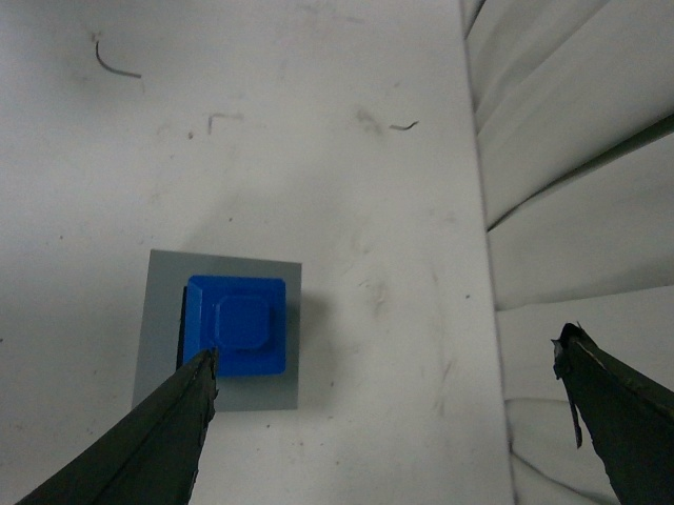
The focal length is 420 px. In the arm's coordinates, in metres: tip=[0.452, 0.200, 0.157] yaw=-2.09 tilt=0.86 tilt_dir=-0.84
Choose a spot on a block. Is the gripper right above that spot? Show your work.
Block: at (237, 326)
Spot straight below the gripper: (274, 362)
Error right in the image ~ -0.020 m
Error up in the image ~ 0.013 m
Image right, in the arm's axes = (cos(yaw), sin(yaw)) = (cos(-2.09), sin(-2.09)) = (-0.496, -0.868)
Image up, in the arm's axes = (-sin(yaw), cos(yaw)) = (0.868, -0.496)
Move = error right * image right + error up * image up = -0.020 * (-0.496, -0.868) + 0.013 * (0.868, -0.496) = (0.021, 0.011) m
New position = tip + move = (0.452, 0.200) + (0.021, 0.011) = (0.473, 0.211) m
Length of the move = sqrt(0.021**2 + 0.011**2) = 0.024 m
Lined up (within 0.02 m)? 0.024 >= 0.02, so no
